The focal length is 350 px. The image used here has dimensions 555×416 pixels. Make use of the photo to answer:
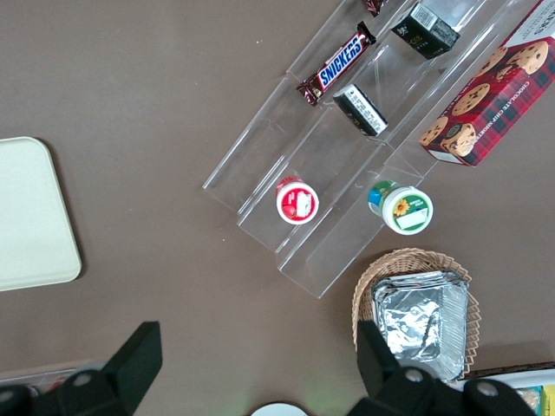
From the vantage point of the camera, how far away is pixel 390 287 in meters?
0.588

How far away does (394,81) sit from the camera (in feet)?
1.832

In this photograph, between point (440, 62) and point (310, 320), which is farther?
point (310, 320)

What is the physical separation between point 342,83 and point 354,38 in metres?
0.081

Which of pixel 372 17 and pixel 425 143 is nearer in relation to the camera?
pixel 425 143

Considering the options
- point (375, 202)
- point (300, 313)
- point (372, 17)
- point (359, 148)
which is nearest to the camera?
point (375, 202)

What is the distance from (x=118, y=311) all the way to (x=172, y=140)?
1.074 ft

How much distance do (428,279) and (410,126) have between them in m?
0.258

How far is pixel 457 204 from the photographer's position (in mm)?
616

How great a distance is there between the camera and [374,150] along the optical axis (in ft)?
1.806

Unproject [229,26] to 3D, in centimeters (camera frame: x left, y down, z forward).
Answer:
(8.2, -27.5, 53.0)

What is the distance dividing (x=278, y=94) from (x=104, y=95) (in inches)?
10.73

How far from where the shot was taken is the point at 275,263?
24.43 inches

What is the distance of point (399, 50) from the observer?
54.6cm

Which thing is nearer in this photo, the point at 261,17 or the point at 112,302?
the point at 261,17

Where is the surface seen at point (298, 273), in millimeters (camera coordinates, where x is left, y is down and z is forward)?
(-28, 120, 607)

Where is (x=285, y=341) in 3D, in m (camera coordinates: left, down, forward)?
(-0.006, 0.259, 0.656)

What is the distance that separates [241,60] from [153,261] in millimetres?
372

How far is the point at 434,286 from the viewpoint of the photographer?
58.2 centimetres

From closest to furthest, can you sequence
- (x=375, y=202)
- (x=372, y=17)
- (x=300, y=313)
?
(x=375, y=202), (x=372, y=17), (x=300, y=313)

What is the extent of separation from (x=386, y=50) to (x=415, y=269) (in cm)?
37.2

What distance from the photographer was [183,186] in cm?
58.1

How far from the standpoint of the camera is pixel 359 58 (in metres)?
0.515
